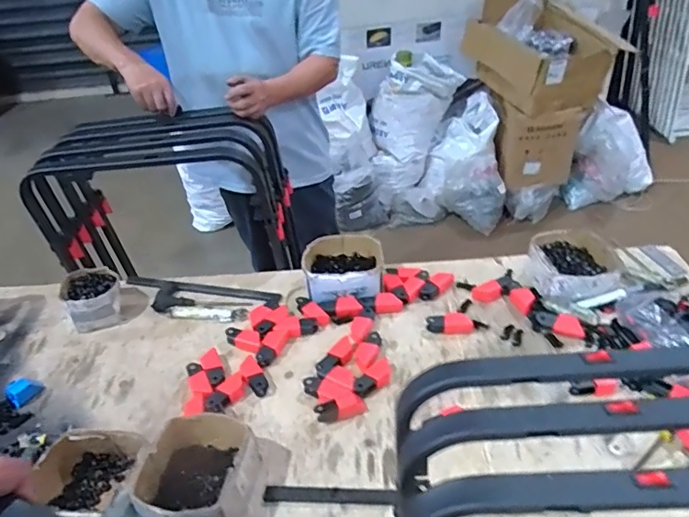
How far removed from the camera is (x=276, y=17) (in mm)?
1299

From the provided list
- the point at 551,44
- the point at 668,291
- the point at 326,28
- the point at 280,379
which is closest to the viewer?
the point at 280,379

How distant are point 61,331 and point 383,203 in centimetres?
205.6

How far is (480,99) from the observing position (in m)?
2.779

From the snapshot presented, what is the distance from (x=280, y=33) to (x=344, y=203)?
4.367 ft

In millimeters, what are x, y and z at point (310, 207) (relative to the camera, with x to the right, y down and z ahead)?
(-104, -155, 1595)

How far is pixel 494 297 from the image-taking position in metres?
1.096

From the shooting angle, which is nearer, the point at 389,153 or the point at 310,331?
the point at 310,331

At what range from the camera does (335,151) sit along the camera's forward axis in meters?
2.565

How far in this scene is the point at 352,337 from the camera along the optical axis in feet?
3.359

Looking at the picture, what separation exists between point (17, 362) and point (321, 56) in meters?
0.976

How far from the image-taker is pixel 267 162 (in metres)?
1.235

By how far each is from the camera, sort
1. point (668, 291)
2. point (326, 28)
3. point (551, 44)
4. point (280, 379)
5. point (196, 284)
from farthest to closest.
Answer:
point (551, 44) > point (326, 28) > point (196, 284) > point (668, 291) > point (280, 379)

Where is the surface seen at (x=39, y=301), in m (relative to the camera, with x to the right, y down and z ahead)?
(-0.702, 0.100, 1.213)

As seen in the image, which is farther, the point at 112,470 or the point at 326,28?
the point at 326,28

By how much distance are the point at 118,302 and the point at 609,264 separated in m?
1.041

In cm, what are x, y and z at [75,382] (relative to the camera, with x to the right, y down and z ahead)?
(-51.5, 23.8, 100.6)

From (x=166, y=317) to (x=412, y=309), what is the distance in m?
0.522

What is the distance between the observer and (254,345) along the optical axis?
102.8cm

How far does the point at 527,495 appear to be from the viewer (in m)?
0.426

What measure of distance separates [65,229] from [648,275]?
4.360 ft

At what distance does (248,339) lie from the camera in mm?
1034
